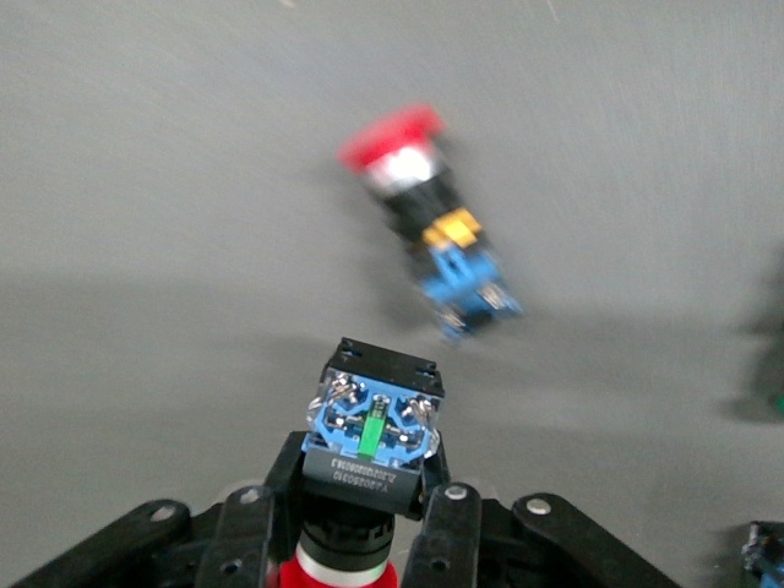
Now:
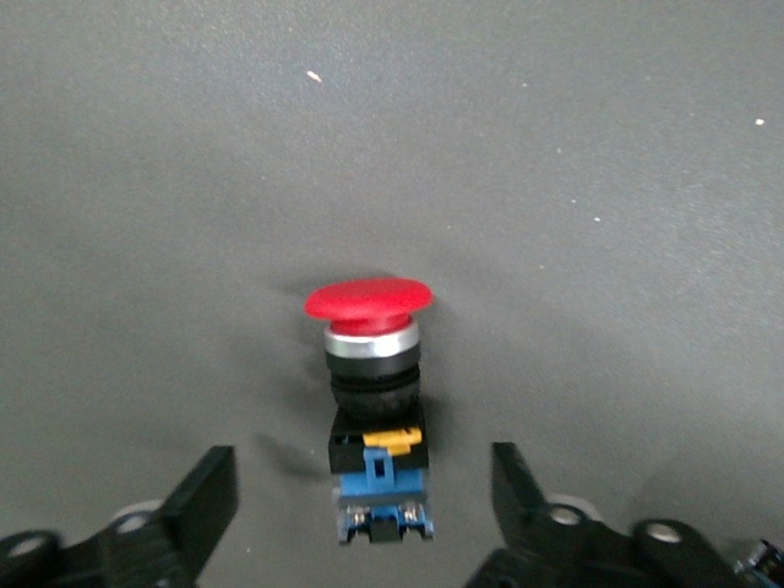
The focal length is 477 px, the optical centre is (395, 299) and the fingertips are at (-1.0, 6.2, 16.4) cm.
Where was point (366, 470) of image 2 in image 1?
[442, 271]
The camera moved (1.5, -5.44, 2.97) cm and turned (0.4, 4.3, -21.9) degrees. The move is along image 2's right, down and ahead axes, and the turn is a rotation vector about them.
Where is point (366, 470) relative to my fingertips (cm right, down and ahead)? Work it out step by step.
In image 1: (442, 271)
Lens distortion: small
With the camera's turn undone = (442, 271) rotated by (-0.4, -4.3, 21.9) degrees = (413, 287)
Parallax in y = 287 − 470 = -183 px
Pixels from centre = 287 − 299 = -12 px
Depth = (focal length × move down − pixels from centre × move ahead) ÷ parallax = (477 × (-5.44) − (-12) × 2.97) ÷ (-183) = (-2594.88 − (-35.64)) ÷ (-183) = -2559.24 ÷ (-183) = 14.0 cm
Right of the camera = (x − centre x) × depth ÷ focal length = (366 − 395) × 14.0 ÷ 477 = -0.9 cm
Down from the camera = (y − centre y) × depth ÷ focal length = (470 − 299) × 14.0 ÷ 477 = 5.0 cm
Offset = (right, down, depth) − fingertips = (-0.9, 5.0, 14.0) − (-1.0, 6.2, 16.4) = (0.1, -1.2, -2.4) cm
Between the fingers? maybe
